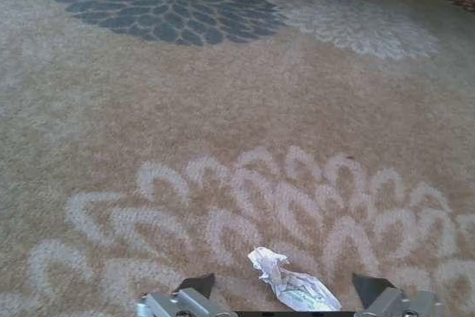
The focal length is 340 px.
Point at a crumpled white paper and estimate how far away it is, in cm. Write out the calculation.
Position in the image: (292, 284)
Edge pixels: (280, 301), (300, 273)
Size in pixels = √((300 − 280)² + (301 − 273)²) = 34 px
Physical size ≈ 2.2 cm
Depth = focal length × physical size / size in pixels = 340 × 2.2 / 34 = 22.0 cm
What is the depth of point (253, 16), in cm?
55.6
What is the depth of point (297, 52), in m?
0.487
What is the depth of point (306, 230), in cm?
26.1
